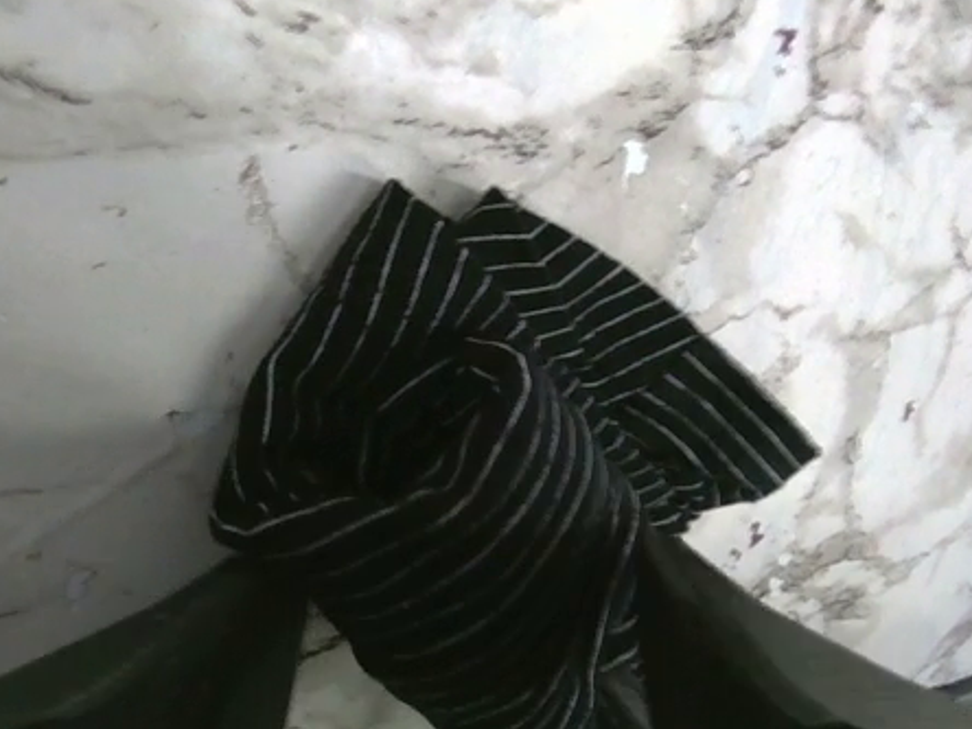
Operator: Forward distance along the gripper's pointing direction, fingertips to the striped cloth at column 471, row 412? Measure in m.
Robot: About 0.008 metres along the axis.
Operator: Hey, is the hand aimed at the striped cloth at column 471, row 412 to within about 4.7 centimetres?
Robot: Yep
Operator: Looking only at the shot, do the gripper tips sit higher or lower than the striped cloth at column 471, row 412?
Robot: The gripper tips are lower in the shot.
